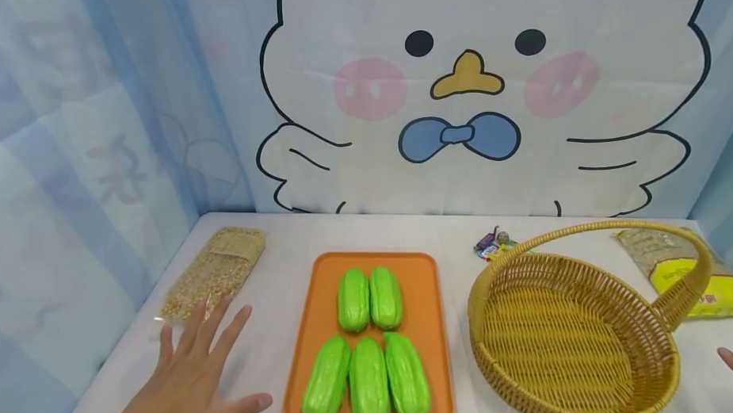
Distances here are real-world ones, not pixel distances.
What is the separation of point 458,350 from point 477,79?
459 millimetres

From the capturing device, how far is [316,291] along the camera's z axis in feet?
2.14

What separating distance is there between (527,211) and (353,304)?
0.42 meters

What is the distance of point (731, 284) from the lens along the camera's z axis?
22.75 inches

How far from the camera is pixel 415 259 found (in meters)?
0.69

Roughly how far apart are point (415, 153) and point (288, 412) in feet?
1.54

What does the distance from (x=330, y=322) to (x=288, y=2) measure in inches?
20.96

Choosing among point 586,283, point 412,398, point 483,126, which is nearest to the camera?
point 412,398

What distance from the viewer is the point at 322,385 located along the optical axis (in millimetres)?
501

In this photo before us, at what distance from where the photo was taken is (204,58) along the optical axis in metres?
0.57

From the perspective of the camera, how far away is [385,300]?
59.0 centimetres

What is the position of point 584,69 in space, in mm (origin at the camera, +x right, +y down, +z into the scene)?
(334, -230, 561)

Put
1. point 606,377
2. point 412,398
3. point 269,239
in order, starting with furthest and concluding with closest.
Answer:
point 269,239, point 606,377, point 412,398

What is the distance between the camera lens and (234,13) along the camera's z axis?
1.746ft

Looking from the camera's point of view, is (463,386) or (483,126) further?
(483,126)

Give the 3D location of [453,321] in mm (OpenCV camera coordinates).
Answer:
(138, 199, 618)

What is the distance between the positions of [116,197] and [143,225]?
0.08m

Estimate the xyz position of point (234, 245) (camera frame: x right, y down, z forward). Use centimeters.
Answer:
(-23.8, 7.7, 70.9)

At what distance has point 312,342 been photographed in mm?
587

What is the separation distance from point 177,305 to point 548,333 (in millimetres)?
567

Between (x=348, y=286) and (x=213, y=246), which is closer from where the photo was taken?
(x=348, y=286)

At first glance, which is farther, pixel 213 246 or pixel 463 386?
pixel 213 246

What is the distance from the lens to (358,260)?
70.0 cm
